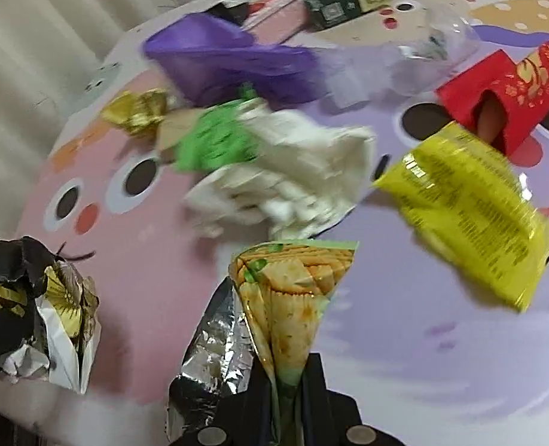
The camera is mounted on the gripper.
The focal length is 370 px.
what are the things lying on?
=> a colourful patterned cloth
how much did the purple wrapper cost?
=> can't tell from a photo
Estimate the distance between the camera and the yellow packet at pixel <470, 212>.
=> 17 centimetres
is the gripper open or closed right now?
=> It looks closed, pinching a crumpled wrapper.
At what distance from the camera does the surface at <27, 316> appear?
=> 14 centimetres
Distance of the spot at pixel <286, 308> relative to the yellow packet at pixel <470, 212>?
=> 12 centimetres
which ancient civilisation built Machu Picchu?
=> The Inca built Machu Picchu in the 15th century.
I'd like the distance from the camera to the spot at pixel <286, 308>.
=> 10 centimetres
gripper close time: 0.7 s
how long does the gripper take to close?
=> 0.7 s
